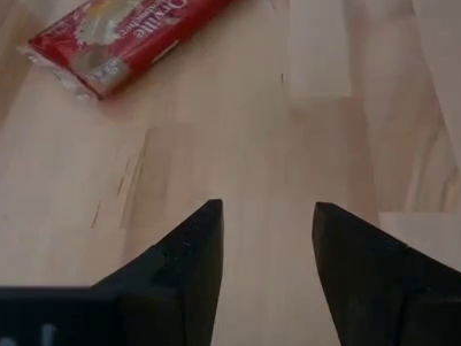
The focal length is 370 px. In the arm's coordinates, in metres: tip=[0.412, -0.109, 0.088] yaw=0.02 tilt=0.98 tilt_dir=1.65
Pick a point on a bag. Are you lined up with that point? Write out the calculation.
Bag: pixel (139, 20)
Where the gripper would land if it went straight down: (279, 302)
Gap right in the image ≈ -0.093 m
Gap up in the image ≈ 0.202 m
Image right, in the arm's axes = (cos(yaw), sin(yaw)) = (cos(0.02), sin(0.02)) = (1.000, 0.020)
Image up, in the arm's axes = (-sin(yaw), cos(yaw)) = (-0.020, 1.000)
Move = gap right × image right + gap up × image up = -0.093 × (1.000, 0.020) + 0.202 × (-0.020, 1.000) = (-0.097, 0.200) m
Target = tip + move = (0.412, -0.109) + (-0.097, 0.200) = (0.315, 0.091) m
Length of the move = √((-0.097)² + 0.200²) = 0.222 m
Lined up (within 0.02 m)? 0.222 ≥ 0.02, so no
